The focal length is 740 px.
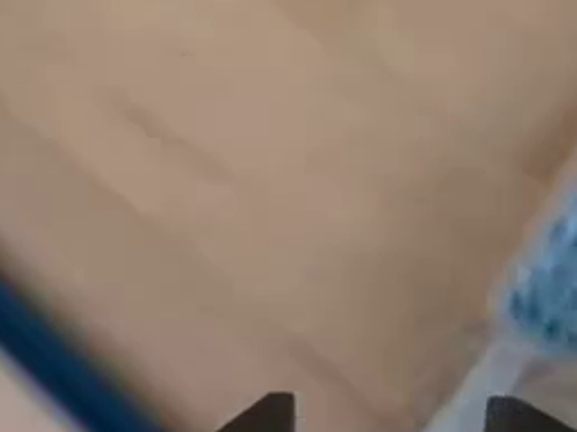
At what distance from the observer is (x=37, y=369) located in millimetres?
144

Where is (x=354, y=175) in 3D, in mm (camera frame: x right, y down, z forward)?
(11, -7, 127)

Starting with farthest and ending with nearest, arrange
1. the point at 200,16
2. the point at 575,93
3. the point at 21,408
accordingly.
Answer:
the point at 21,408
the point at 200,16
the point at 575,93

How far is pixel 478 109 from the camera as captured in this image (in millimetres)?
119

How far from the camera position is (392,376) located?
0.127 meters

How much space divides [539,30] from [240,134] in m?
0.053

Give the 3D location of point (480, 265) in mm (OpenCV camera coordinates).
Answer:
(32, 8, 120)

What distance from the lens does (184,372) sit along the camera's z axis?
141 mm

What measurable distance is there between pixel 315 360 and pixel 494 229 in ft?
0.130

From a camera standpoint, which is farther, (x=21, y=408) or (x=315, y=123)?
(x=21, y=408)

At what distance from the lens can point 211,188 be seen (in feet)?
0.447

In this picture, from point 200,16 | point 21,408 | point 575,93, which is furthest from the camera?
point 21,408

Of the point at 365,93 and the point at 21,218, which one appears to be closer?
the point at 365,93

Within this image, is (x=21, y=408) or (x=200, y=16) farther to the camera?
(x=21, y=408)

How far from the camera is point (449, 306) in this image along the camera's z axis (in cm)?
12.3

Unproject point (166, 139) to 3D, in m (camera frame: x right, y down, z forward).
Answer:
(-0.022, -0.014, 0.138)

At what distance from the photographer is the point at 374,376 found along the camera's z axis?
0.128 metres

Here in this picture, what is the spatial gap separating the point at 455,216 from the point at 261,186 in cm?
3.5

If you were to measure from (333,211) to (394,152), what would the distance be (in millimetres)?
15

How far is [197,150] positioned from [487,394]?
2.63 inches

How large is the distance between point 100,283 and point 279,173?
0.043m

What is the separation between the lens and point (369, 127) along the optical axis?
0.125 metres

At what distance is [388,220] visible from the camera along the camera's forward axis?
0.125 m
